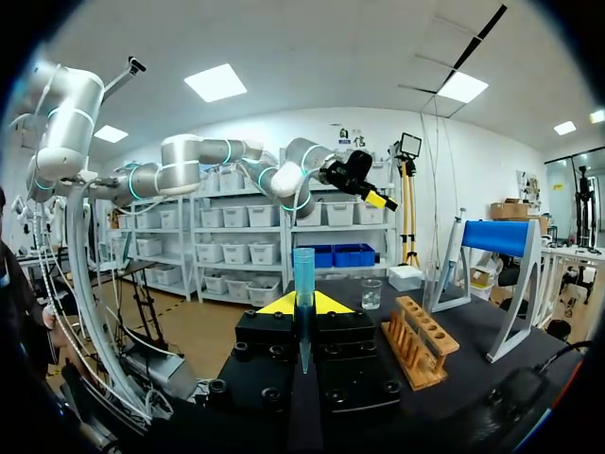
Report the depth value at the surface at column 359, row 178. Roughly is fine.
Approximately 0.5m
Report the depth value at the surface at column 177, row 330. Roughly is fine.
Approximately 1.4m
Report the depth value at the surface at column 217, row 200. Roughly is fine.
Approximately 2.6m
